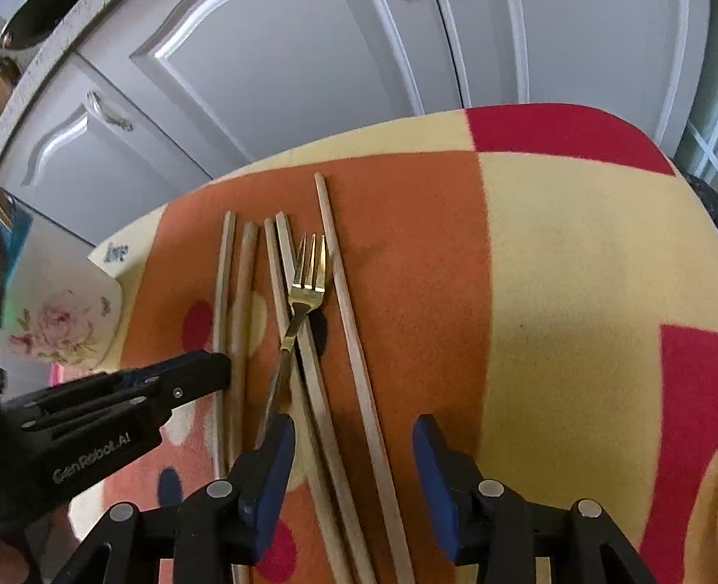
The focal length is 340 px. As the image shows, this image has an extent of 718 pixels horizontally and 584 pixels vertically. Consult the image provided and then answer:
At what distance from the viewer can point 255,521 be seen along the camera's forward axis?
0.209 feet

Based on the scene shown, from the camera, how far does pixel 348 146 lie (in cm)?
21.4

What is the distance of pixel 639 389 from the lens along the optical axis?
0.334 feet

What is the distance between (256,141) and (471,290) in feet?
1.575

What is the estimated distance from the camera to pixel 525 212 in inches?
6.00

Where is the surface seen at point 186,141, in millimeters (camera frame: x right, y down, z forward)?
(-281, -261, 477)

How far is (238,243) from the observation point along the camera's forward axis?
0.213m

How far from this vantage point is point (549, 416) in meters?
0.113

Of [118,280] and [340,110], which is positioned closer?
[118,280]

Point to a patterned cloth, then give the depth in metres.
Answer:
[566, 278], 0.133 metres

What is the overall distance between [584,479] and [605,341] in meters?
0.058

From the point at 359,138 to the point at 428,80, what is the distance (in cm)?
28.6

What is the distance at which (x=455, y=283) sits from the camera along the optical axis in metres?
0.151

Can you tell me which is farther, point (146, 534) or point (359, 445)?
point (359, 445)

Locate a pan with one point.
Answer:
[48, 8]

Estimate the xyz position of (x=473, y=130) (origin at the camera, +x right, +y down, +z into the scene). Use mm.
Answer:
(70, -101, 185)

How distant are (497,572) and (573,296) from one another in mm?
120

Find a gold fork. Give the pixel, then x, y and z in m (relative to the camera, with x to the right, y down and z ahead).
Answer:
[310, 272], at (-0.024, -0.010, 0.171)

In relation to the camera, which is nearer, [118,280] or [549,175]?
[549,175]

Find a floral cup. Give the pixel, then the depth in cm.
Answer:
[64, 328], 18.7 cm

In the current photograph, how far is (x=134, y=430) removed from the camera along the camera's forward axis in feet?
0.294
